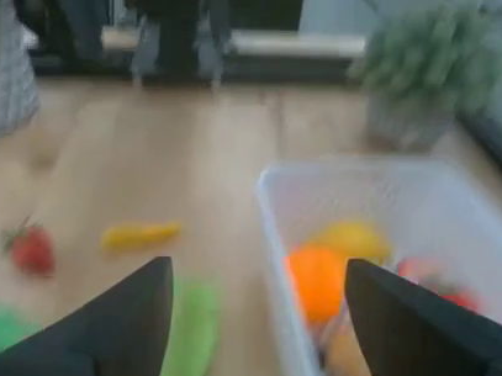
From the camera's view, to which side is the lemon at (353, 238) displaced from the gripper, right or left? Right
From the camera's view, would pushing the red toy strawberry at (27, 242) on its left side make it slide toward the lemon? Yes
